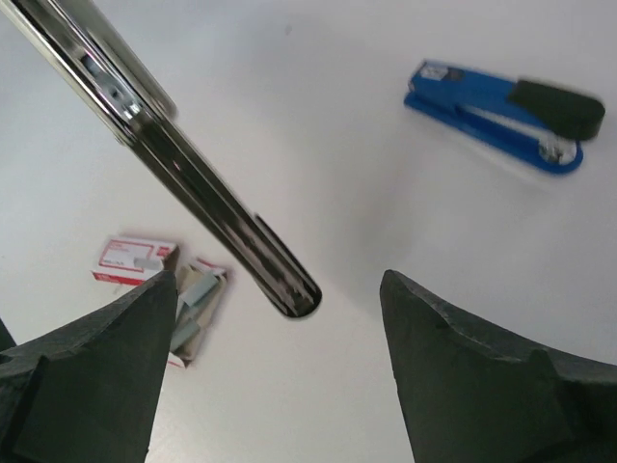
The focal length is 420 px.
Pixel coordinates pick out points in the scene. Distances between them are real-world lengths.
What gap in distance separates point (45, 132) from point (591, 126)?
507 mm

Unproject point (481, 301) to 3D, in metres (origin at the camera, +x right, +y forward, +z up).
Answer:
(0.127, 0.311, -0.051)

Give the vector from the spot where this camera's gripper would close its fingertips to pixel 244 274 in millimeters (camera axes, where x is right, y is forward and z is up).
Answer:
(-43, 193, -18)

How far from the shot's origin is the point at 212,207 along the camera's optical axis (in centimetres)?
19.3

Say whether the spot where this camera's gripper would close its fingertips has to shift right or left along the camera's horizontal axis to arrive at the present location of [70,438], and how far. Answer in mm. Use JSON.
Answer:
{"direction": "left", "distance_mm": 32}

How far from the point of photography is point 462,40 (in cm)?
41.4

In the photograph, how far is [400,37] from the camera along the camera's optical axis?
0.426 m

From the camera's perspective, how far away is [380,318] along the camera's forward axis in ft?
1.032

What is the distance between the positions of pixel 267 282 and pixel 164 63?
354mm

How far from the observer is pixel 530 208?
336 mm

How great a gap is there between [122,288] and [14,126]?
0.259m

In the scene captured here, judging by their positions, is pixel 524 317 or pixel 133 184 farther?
pixel 133 184

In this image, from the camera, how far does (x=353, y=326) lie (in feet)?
1.032

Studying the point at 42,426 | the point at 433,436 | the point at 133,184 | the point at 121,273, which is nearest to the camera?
the point at 42,426

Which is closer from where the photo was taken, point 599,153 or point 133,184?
point 599,153

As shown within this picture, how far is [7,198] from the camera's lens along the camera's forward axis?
407 mm

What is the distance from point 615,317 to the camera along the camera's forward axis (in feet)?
0.972

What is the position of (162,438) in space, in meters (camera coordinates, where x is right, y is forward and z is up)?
(-0.108, 0.298, -0.153)

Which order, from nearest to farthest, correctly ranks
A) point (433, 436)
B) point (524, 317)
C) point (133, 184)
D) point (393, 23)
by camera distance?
point (433, 436)
point (524, 317)
point (133, 184)
point (393, 23)

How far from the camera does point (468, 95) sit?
339 mm

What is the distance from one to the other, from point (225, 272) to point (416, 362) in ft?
0.815

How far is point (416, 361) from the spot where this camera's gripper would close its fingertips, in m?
0.056

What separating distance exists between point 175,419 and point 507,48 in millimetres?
438

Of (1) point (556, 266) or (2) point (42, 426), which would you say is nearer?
(2) point (42, 426)

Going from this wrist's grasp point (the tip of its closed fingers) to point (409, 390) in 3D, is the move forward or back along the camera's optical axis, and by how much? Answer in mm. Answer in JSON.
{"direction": "back", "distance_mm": 29}

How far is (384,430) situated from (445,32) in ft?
1.220

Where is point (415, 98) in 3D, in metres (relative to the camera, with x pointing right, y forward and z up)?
(0.096, 0.383, 0.121)
